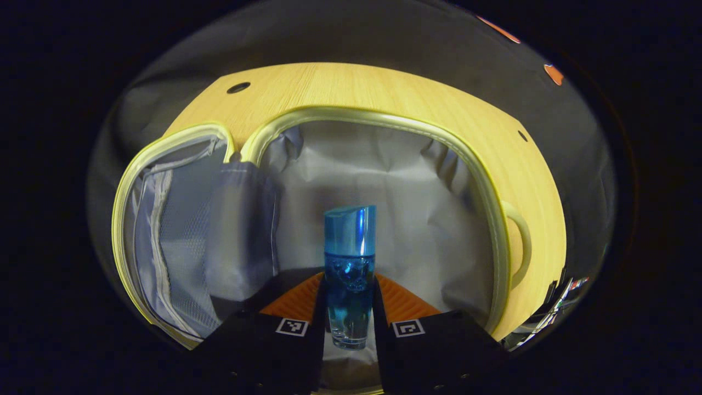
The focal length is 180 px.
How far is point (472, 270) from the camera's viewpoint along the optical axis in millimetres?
144

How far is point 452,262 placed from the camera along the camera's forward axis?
164mm

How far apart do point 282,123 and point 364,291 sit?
0.576ft

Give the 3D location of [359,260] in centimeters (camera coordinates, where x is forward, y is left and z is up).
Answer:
(11.5, -0.7, -4.7)

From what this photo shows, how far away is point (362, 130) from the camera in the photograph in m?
0.162

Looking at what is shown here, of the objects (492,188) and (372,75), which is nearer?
(492,188)

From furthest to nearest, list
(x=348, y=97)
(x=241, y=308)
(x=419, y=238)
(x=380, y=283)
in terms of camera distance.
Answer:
(x=348, y=97), (x=419, y=238), (x=380, y=283), (x=241, y=308)

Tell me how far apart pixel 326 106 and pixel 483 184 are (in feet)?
0.598

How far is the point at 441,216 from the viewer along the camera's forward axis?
0.185 metres

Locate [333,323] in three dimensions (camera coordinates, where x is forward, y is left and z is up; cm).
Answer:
(11.5, 1.3, -11.8)

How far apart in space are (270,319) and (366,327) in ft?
0.306

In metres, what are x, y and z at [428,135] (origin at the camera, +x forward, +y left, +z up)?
(0.161, -0.084, 0.079)

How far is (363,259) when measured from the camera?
0.116 metres

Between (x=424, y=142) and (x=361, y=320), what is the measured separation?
0.208m

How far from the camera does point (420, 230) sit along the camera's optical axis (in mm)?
182

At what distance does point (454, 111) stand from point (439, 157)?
27.5cm

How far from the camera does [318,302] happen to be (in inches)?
3.75

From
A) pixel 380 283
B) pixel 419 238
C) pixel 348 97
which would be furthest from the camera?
pixel 348 97

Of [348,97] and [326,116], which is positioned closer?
[326,116]

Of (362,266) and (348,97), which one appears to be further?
(348,97)

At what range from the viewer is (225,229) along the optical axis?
0.302 ft

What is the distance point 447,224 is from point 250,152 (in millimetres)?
213

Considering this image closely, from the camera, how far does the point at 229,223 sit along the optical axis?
0.309 ft
